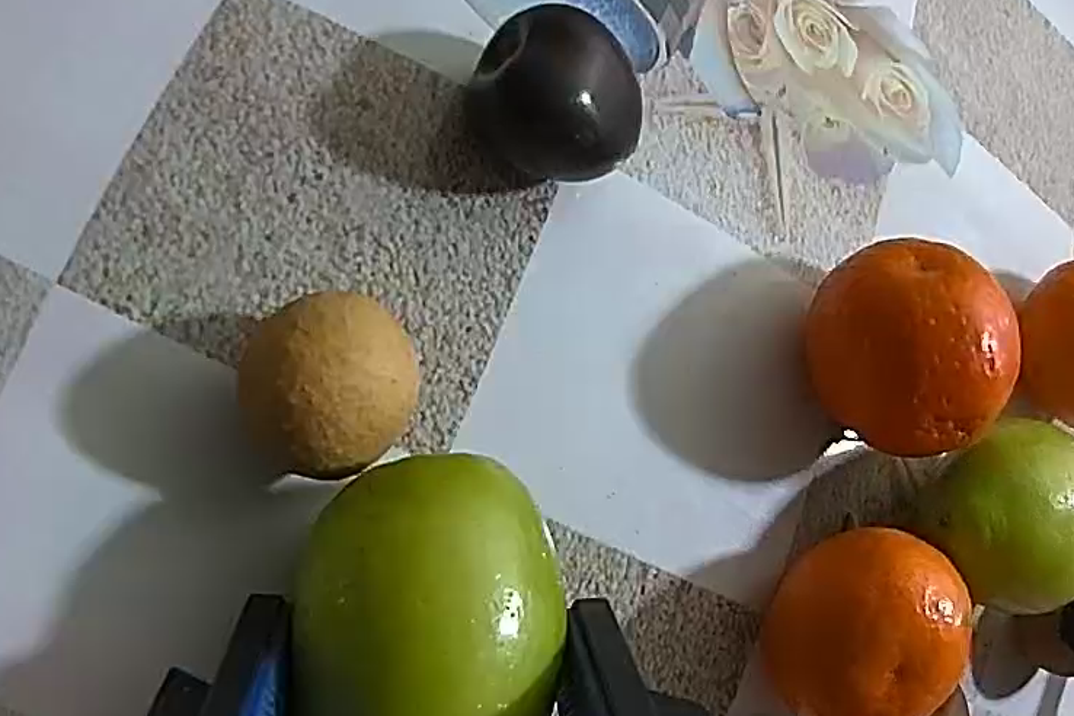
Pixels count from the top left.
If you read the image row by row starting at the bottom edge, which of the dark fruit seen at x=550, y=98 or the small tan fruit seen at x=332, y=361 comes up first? the small tan fruit
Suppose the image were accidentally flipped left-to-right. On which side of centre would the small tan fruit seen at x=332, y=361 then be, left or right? right
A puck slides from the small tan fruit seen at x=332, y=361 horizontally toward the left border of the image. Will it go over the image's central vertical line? no
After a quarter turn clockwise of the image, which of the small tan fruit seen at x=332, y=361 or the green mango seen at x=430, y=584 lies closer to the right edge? the small tan fruit
